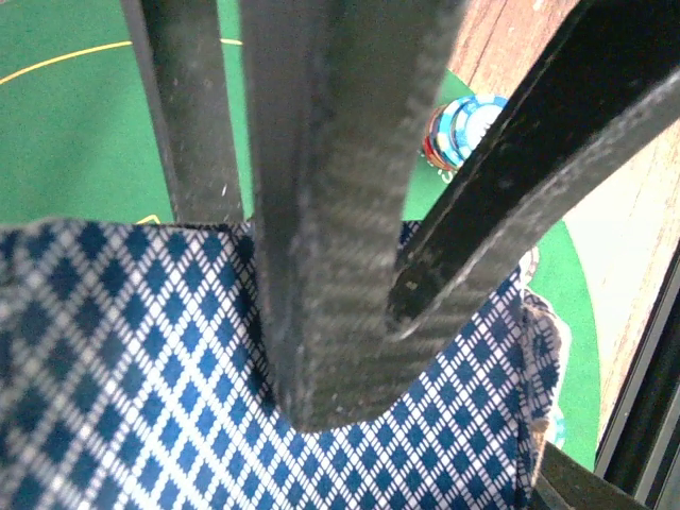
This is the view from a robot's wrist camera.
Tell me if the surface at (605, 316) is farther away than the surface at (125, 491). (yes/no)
yes
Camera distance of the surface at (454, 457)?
roughly 55 mm
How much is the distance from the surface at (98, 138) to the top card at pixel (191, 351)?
roughly 234 mm
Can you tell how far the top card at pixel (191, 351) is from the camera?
roughly 40 mm
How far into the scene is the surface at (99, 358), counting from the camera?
roughly 35 mm
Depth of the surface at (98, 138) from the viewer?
roughly 226 mm
